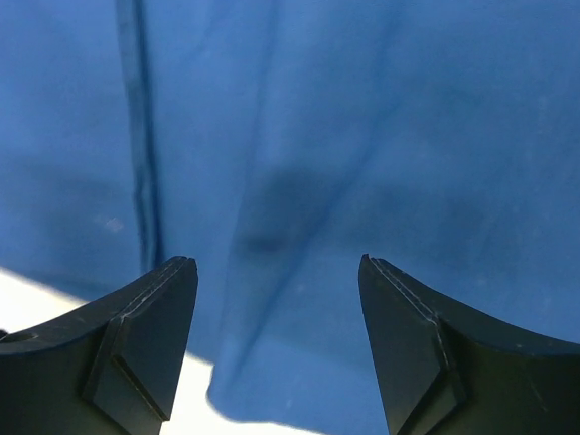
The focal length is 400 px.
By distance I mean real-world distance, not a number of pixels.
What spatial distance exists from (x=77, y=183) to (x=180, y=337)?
191 mm

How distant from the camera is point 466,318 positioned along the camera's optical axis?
0.09 m

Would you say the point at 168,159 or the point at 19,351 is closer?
the point at 19,351

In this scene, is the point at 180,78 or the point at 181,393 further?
the point at 181,393

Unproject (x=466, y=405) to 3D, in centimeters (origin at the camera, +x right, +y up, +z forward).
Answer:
(2.9, -3.1, 6.7)

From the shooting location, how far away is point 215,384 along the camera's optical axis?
0.23 m

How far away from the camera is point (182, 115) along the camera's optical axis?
23.4 centimetres

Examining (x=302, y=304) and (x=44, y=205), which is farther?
(x=44, y=205)

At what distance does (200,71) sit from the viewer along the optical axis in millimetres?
224

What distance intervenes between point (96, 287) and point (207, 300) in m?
0.09

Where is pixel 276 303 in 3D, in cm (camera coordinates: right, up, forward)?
(-0.7, -4.6, 21.5)

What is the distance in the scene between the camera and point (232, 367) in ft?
0.73

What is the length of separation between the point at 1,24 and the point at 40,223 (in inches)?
5.30

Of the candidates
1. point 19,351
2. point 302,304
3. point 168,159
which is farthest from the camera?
point 168,159

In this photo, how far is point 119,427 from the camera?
0.265 ft

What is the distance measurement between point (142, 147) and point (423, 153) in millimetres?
164

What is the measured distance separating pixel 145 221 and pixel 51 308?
138mm

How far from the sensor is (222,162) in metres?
0.24

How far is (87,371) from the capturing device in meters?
0.07

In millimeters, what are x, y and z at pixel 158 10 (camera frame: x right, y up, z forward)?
(-74, 117, 217)

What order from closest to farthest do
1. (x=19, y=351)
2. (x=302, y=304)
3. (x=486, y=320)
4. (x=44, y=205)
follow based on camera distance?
(x=19, y=351), (x=486, y=320), (x=302, y=304), (x=44, y=205)

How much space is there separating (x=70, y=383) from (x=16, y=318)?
0.34 m

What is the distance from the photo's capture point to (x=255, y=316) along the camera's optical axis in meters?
0.22
